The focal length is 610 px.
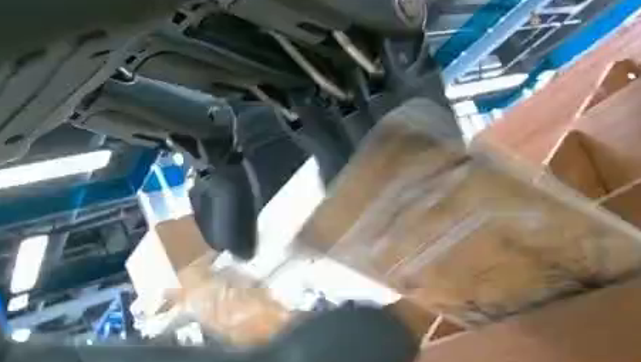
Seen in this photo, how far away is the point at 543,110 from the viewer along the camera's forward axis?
0.263 m

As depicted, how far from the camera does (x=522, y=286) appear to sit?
0.111m

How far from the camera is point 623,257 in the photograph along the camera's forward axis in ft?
0.312

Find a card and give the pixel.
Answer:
[449,222]

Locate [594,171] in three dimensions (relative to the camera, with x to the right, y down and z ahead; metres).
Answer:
(0.093, -0.004, 0.201)

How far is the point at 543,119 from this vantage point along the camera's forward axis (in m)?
0.261

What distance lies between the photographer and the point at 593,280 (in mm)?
102

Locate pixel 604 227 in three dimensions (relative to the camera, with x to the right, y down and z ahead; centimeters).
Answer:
(4.5, 0.7, 9.2)

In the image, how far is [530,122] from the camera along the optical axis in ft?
0.883

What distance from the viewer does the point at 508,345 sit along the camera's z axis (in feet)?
0.397

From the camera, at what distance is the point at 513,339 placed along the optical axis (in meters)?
0.119
